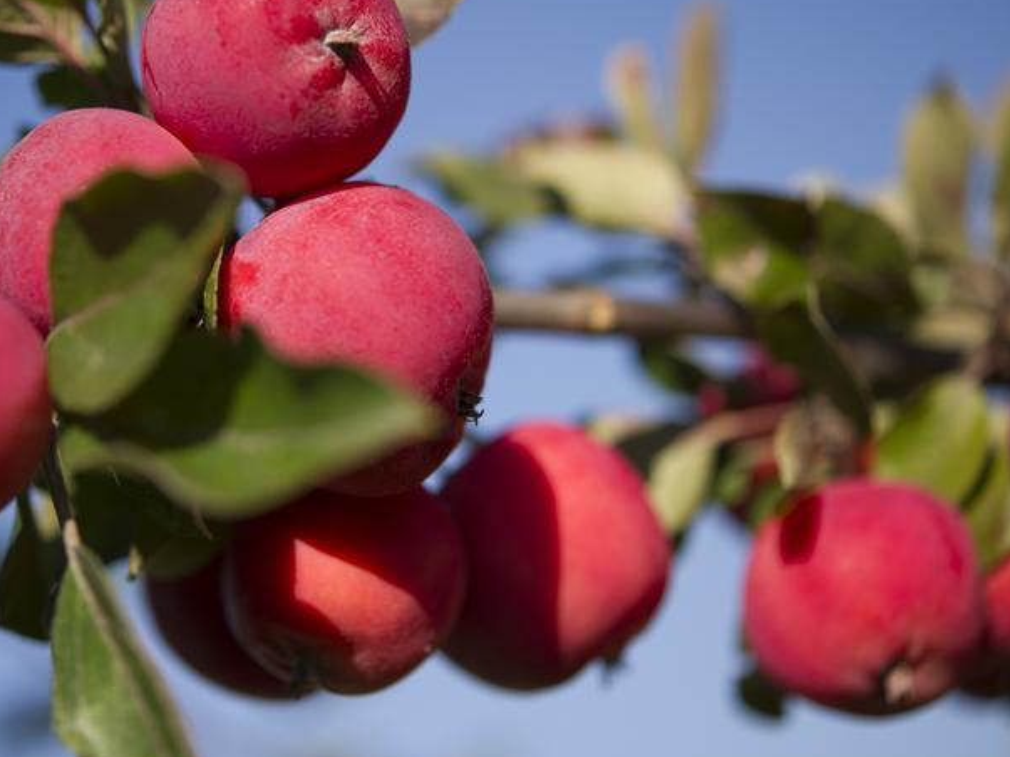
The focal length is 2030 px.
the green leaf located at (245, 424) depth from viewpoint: 11.2 inches
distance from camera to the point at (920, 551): 16.2 inches
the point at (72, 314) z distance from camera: 12.0 inches
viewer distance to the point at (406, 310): 12.4 inches
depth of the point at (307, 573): 13.7 inches
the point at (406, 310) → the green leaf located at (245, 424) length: 1.7 inches
